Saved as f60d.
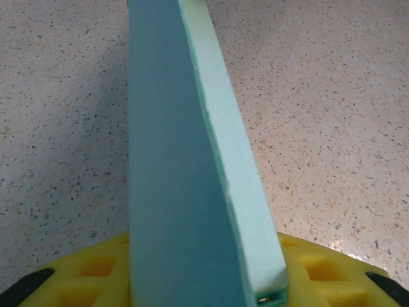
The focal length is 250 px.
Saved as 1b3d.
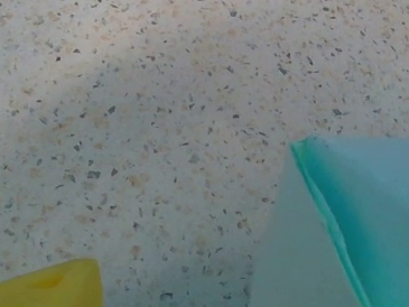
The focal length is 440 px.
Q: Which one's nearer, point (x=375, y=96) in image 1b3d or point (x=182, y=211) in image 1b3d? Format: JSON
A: {"result": "point (x=182, y=211) in image 1b3d"}
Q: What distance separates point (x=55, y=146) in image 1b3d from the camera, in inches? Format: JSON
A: {"result_in": 6.6}
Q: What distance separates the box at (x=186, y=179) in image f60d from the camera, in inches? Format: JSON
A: {"result_in": 2.6}
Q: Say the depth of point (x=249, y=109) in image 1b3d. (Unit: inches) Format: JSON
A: {"result_in": 7.5}
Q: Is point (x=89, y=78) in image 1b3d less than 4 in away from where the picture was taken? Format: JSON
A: {"result": false}
